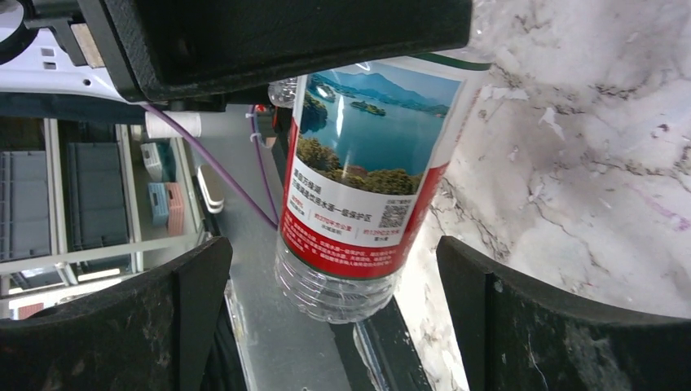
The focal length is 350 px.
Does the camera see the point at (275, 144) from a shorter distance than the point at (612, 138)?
No
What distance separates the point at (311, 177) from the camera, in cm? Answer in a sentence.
The point at (311, 177) is at a depth of 12.6cm.
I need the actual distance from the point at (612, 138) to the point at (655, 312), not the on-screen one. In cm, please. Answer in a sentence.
The Euclidean distance from the point at (612, 138) to the point at (655, 312) measures 7.6cm.
